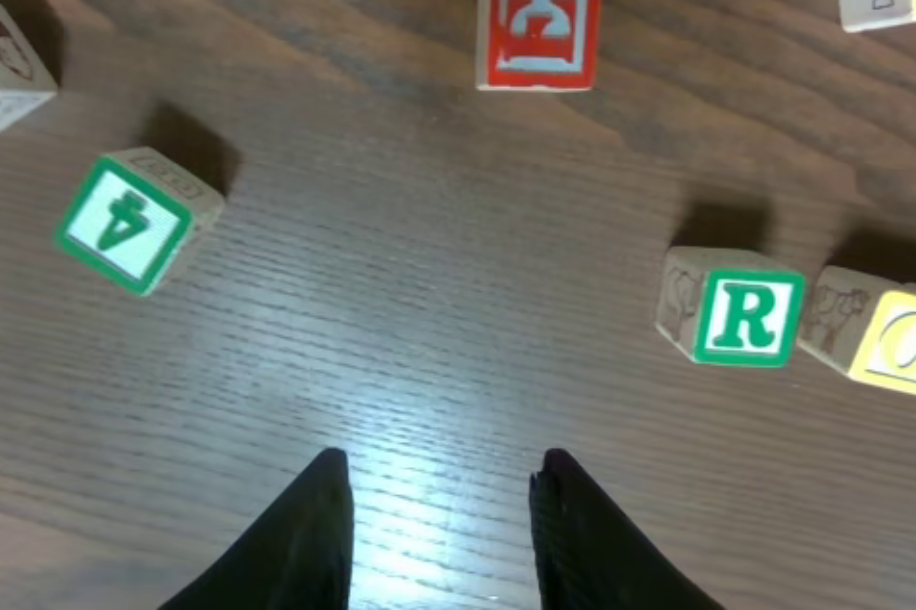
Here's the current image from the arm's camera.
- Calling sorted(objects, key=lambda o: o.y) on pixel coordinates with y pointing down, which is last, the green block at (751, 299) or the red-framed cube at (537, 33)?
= the green block
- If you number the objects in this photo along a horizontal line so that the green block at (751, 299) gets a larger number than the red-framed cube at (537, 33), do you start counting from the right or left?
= left
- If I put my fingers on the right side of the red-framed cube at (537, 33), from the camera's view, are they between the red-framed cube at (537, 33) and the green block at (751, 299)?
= yes
